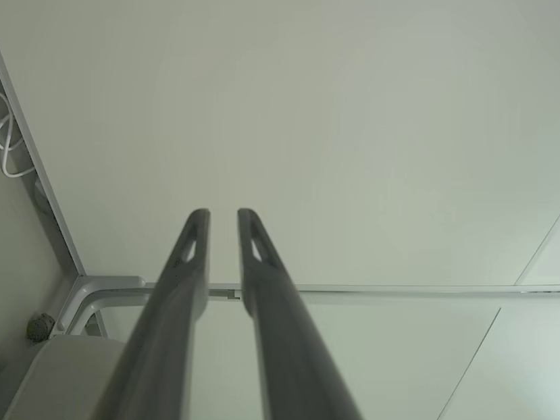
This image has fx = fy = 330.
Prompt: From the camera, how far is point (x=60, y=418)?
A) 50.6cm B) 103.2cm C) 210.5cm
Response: A

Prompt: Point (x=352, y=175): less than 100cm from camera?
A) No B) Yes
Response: B

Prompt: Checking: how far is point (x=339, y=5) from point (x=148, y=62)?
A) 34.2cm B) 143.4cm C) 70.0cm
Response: A

